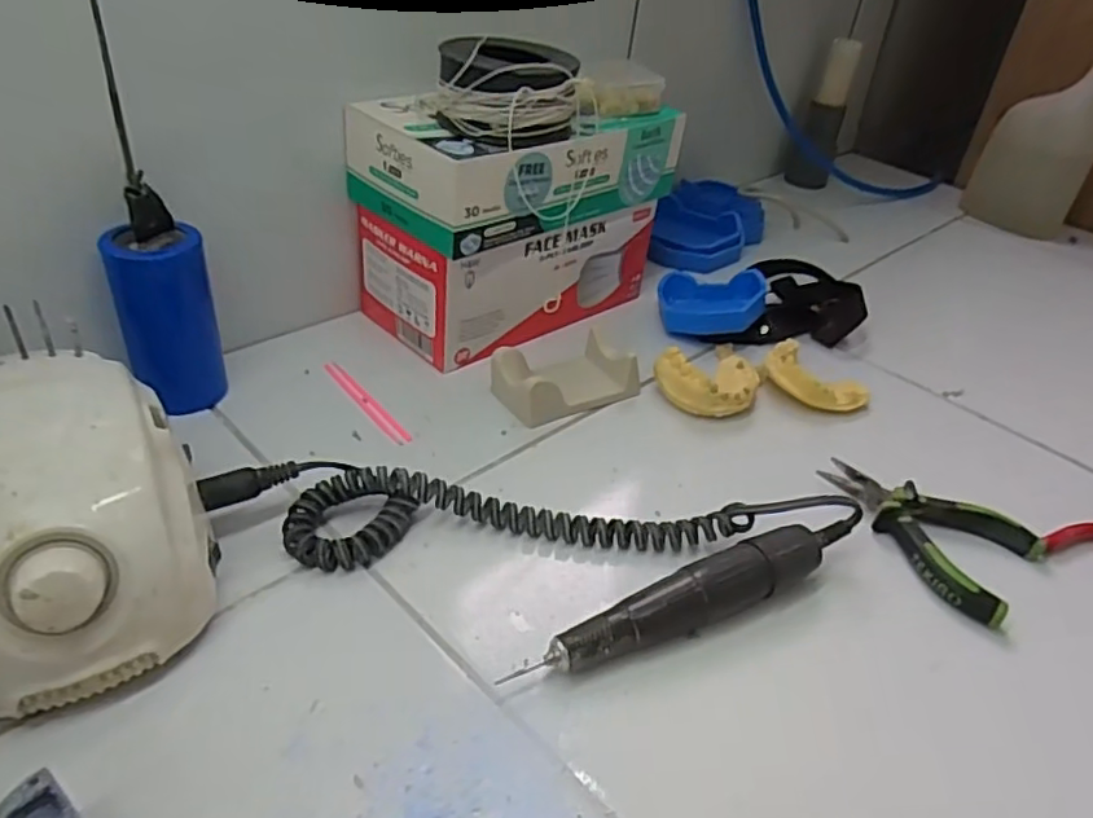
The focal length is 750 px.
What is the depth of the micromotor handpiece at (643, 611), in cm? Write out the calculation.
Edges: (495, 684), (819, 536)
Real span across the line of sight ~ 16.4 cm
Span in pixels = sqrt((819 - 495)**2 + (684 - 536)**2) = 356 px
Distance from the camera = focal length * real span / span in pixels = 750 * 16.4 / 356 = 34.6 cm
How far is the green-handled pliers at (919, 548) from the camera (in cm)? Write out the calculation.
Edges: (817, 471), (1043, 555)
Real span across the line of sight ~ 13.5 cm
Span in pixels = sqrt((1043 - 817)**2 + (555 - 471)**2) = 241 px
Distance from the camera = focal length * real span / span in pixels = 750 * 13.5 / 241 = 42.0 cm
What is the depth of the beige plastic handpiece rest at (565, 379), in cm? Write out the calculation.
Edges: (491, 391), (637, 361)
Real span across the line of sight ~ 9.7 cm
Span in pixels = sqrt((637 - 491)**2 + (391 - 361)**2) = 149 px
Distance from the camera = focal length * real span / span in pixels = 750 * 9.7 / 149 = 48.8 cm
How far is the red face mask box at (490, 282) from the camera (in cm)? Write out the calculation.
Edges: (361, 287), (641, 287)
Real span across the line of sight ~ 20.7 cm
Span in pixels = 641 - 361 = 280 px
Distance from the camera = focal length * real span / span in pixels = 750 * 20.7 / 280 = 55.4 cm
